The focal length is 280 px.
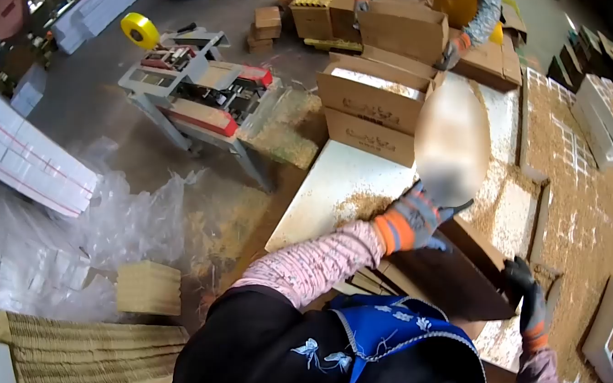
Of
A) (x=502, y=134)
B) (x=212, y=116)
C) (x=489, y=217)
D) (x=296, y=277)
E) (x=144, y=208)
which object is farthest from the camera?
(x=144, y=208)

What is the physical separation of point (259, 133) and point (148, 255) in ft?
3.817

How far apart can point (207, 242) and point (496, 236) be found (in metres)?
1.503

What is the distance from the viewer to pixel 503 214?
2.421ft

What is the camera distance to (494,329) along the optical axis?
59.9 centimetres

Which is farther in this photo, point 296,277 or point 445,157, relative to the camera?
point 445,157

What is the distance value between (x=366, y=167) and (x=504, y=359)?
0.757 meters

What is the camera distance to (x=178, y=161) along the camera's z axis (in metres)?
1.893

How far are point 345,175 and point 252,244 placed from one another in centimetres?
87.1

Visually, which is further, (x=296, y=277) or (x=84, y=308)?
(x=84, y=308)

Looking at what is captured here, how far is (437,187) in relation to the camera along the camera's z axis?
0.858 m

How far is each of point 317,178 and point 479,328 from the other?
65.3 cm

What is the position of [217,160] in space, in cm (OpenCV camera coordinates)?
(-62.3, -22.3, 188.8)

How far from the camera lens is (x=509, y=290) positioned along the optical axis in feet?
1.284

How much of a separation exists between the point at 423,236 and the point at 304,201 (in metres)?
0.494

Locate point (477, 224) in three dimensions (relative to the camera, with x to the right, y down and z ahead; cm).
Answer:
(51.9, 9.3, 73.0)

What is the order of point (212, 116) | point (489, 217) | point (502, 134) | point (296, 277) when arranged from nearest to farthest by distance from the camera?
point (296, 277) < point (489, 217) < point (502, 134) < point (212, 116)

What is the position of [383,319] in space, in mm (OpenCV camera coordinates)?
(101, 160, 318)

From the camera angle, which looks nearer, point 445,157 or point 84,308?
point 445,157

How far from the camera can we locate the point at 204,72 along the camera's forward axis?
1066 mm

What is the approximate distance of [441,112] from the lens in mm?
928

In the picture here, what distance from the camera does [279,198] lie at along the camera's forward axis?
1617 millimetres

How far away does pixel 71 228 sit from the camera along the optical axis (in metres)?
1.626
